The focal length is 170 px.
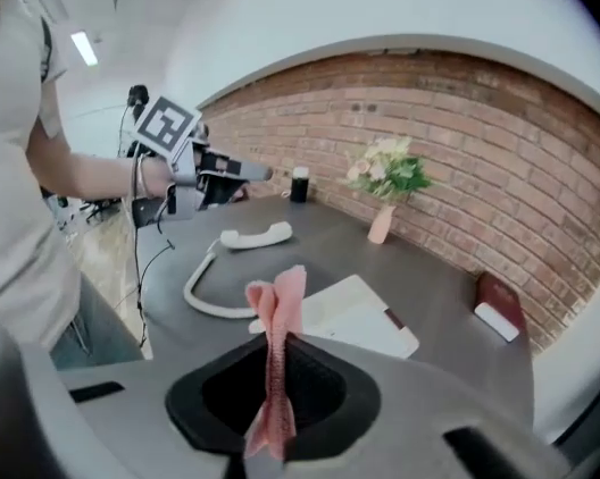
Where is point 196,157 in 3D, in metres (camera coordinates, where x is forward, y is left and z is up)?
(0.179, 0.126, 0.105)

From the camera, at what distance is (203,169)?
0.640 ft

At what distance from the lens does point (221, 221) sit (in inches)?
22.78

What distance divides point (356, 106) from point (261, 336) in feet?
2.726

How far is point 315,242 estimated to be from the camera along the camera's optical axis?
1.731 ft

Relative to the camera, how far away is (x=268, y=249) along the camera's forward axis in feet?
1.534

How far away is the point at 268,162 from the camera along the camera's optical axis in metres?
1.079

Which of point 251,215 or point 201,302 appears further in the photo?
point 251,215

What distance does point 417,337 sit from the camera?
276mm

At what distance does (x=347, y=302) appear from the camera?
0.266 m

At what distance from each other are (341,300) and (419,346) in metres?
0.190

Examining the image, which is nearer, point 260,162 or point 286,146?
point 286,146

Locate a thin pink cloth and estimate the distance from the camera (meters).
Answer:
[277, 304], 0.107 meters

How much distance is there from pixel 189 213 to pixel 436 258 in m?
0.740

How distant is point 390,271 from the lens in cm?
44.4

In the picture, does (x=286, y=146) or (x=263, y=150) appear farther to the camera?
(x=263, y=150)

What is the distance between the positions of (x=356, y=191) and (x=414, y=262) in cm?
38.4

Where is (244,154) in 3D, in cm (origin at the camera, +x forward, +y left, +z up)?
(125.0, 42.6, 68.6)
